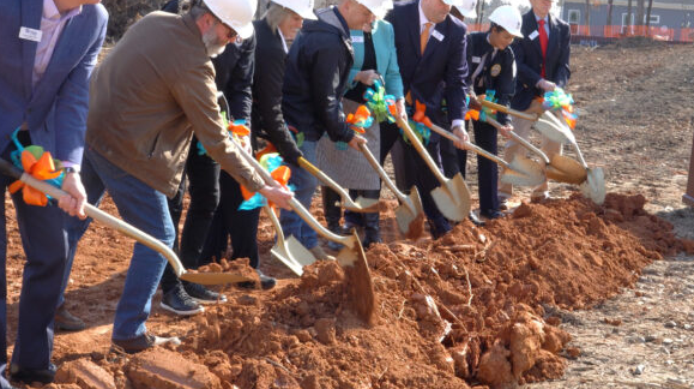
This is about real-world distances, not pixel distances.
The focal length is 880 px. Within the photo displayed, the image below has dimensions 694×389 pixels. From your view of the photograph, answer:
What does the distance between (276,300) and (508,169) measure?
3.70 meters

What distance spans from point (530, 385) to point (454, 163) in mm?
3032

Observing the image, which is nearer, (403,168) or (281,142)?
(281,142)

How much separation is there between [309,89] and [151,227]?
1.99 m

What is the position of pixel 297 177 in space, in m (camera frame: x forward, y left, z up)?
(5.73, 0.32, 0.11)

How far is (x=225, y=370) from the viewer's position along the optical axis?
3.52m

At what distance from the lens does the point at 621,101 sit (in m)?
15.9

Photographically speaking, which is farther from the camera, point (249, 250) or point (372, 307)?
point (249, 250)

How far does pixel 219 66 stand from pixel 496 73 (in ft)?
11.2

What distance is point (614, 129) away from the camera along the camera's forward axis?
1359cm

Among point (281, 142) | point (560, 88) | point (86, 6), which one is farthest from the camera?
point (560, 88)

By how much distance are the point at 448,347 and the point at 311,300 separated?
2.49 ft

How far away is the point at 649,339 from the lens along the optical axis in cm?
499

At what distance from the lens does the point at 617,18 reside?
54.8m

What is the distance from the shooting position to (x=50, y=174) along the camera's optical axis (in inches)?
128

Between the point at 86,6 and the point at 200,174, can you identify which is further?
the point at 200,174

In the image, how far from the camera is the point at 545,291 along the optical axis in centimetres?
554

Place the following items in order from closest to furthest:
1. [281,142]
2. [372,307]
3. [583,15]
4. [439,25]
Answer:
[372,307]
[281,142]
[439,25]
[583,15]

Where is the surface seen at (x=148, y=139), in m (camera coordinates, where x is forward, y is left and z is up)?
(3.90, 0.88, 0.24)

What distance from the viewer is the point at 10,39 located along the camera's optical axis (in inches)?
127

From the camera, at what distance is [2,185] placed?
340 cm

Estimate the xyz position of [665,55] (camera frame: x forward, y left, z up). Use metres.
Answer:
(22.13, -8.00, 3.47)

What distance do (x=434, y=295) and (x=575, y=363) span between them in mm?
832
